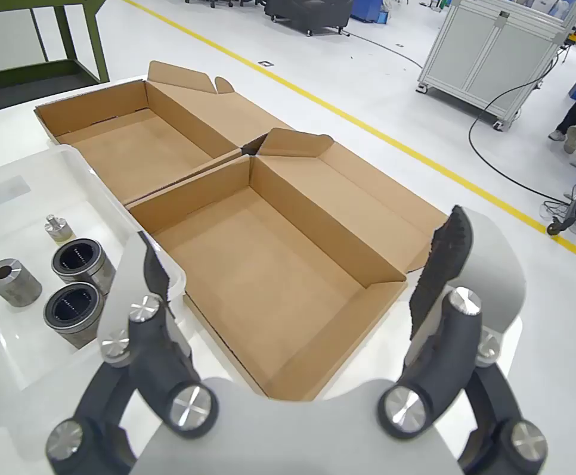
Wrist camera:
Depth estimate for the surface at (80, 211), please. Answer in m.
Around 0.47 meters
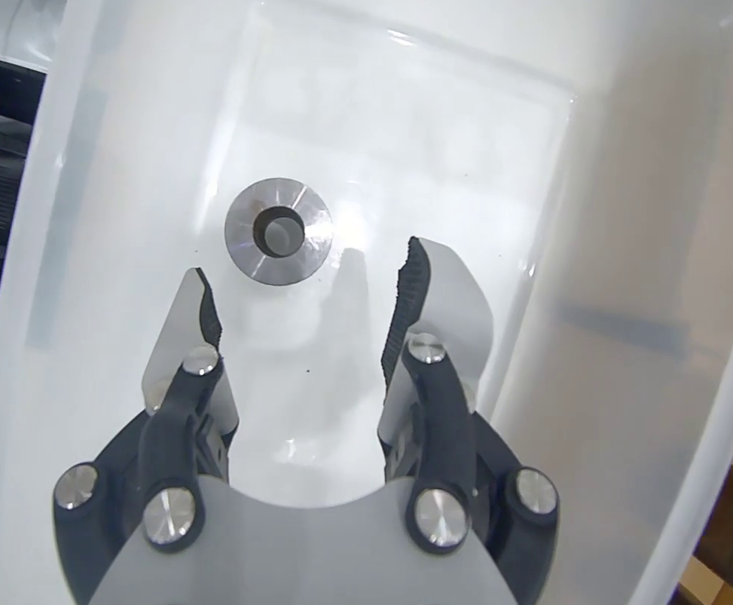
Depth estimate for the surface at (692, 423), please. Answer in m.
Around 0.11 meters
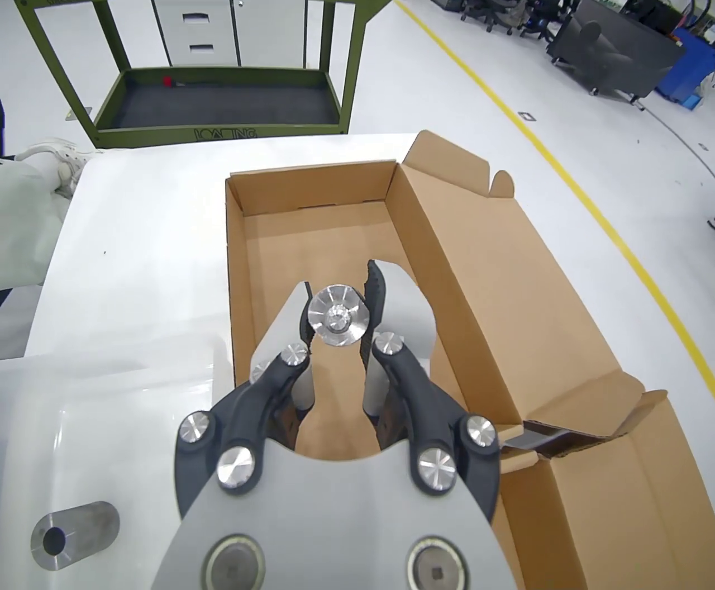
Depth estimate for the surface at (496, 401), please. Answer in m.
Around 0.23 meters
